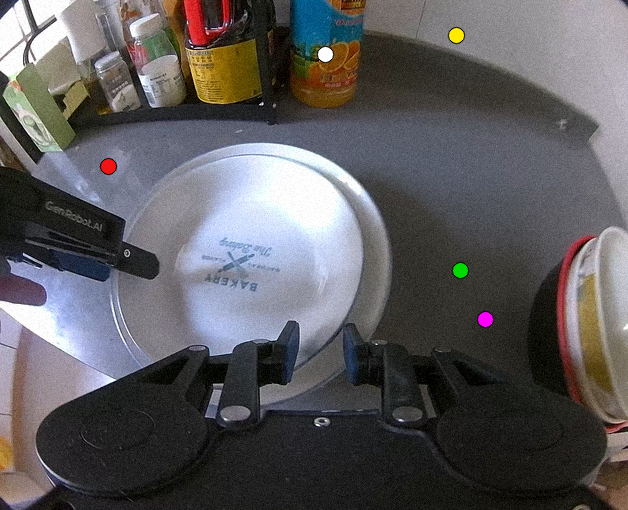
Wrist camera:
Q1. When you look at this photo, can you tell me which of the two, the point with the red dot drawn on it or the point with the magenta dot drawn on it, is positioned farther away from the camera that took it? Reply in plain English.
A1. Of the point with the red dot drawn on it and the point with the magenta dot drawn on it, the one with the larger depth is the point with the red dot drawn on it.

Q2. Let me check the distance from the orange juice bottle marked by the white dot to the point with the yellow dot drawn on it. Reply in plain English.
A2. The distance separating the orange juice bottle marked by the white dot and the point with the yellow dot drawn on it is roughly 0.259 m.

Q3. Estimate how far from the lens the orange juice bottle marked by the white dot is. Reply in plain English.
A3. The orange juice bottle marked by the white dot has a depth from the camera of 0.248 m.

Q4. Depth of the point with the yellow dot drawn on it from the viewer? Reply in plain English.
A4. From the lens, the point with the yellow dot drawn on it is about 0.318 m away.

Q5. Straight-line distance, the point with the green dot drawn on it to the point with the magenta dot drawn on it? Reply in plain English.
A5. The estimated distance from the point with the magenta dot drawn on it to the point with the green dot drawn on it is 0.051 m.

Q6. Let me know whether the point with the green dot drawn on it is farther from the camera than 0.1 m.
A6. yes

